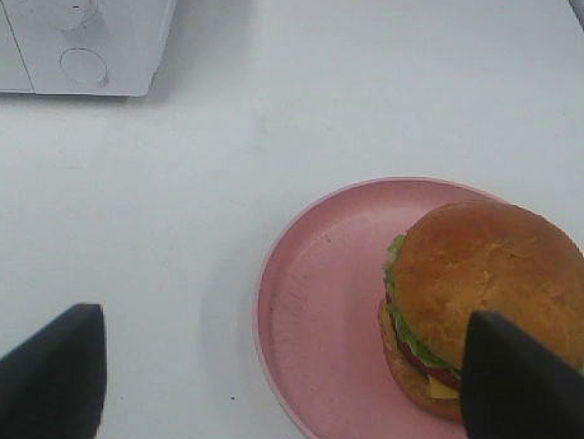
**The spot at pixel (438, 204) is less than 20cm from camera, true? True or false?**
False

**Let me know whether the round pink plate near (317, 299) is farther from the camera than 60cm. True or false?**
False

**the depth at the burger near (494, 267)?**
28.7cm

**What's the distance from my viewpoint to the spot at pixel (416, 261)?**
31.0cm

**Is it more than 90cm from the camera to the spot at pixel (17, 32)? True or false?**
False

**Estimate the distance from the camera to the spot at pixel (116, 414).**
36.6cm

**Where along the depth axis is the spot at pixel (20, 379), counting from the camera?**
8.7cm

